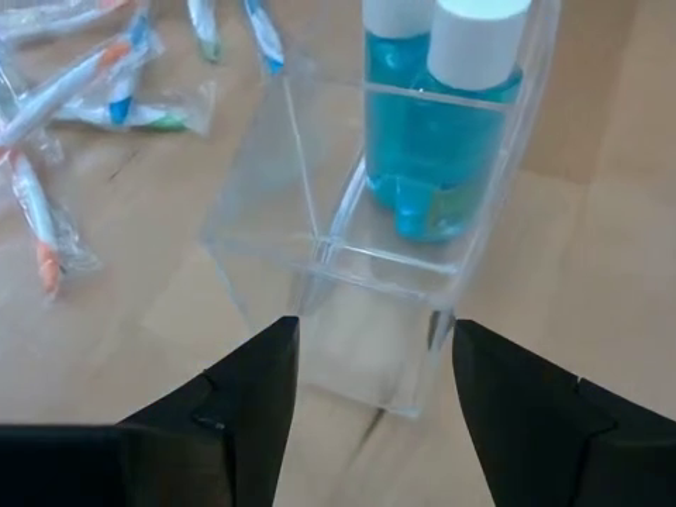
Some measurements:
Prompt: In the picture, is moving to the white cap near (476,27) from the centre a move towards or away from the right edge?
(A) towards
(B) away from
Response: A

Prompt: Suppose the robot wants the white cap near (476,27) dead centre in its view. Should it rotate the camera left or right?
(A) left
(B) right
Response: B

